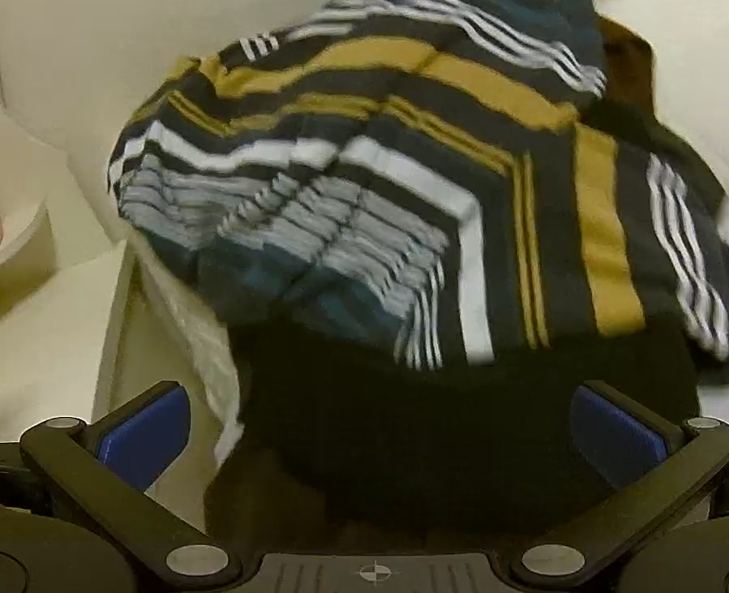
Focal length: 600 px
Can you tell how far the point at (604, 143) is from the camera, in centimeters? No need to be exact. Tell me briefly.
Answer: About 40 cm from the camera.
distance camera the point at (355, 470)
(Unit: centimeters) No need to be exact. Tell me briefly.
Answer: Maybe 39 cm.
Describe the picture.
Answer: A gripper with blue-padded fingers faces a pile of dark and striped cloth against pale surfaces.
Can you tell me whether the black garment @ (458, 426) or the point at (326, 165) is closer to the camera? Tell me briefly.
Answer: I'd say the black garment @ (458, 426).
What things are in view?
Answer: There is a striped cloth, black fabric, some brown material, pale surfaces and a gripper with blue pads.
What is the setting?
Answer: It is an indoor spot with pale, cream-coloured surfaces around a heap of fabric.
The point at (618, 417) — depth, in centimeters? No need to be exact. Tell me briefly.
Answer: 10 cm from the camera.
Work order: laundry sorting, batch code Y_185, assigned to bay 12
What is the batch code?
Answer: Y_185
